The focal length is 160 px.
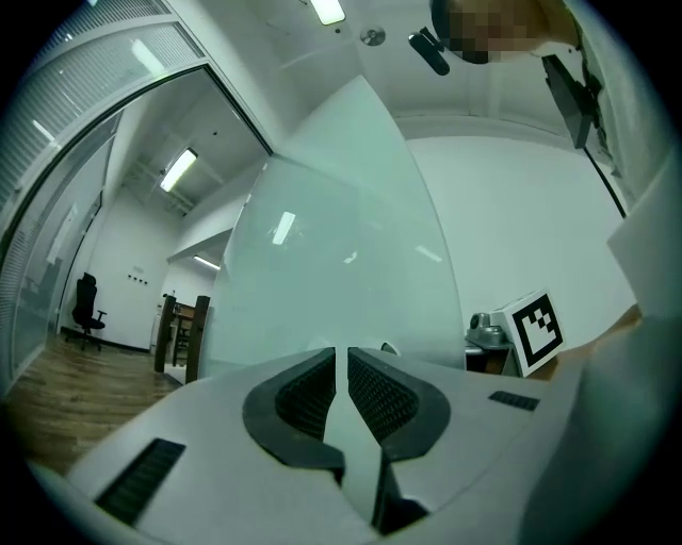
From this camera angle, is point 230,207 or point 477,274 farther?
point 230,207

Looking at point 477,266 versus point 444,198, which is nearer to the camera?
point 477,266

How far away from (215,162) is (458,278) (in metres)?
3.800

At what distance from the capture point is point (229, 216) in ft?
6.217

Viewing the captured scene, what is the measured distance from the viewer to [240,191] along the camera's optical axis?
2104mm

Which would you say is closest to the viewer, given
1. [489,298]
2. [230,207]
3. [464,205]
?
[489,298]

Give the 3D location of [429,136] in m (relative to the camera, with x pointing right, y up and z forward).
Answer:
(0.763, 1.146, 1.031)

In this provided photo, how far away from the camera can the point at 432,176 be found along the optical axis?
868 mm

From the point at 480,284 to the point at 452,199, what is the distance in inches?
19.89

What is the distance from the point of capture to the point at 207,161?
6.892ft

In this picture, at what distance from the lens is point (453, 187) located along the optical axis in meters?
0.789

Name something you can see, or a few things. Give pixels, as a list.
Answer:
- glass door (320,266)

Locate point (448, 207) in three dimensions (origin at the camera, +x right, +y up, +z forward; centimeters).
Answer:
(59.5, 35.2, 76.0)

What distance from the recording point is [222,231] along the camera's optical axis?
5.950 feet

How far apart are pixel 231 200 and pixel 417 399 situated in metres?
2.876

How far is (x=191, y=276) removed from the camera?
119.03 inches

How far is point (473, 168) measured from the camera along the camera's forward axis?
31.03 inches

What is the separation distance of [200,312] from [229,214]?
1358 millimetres
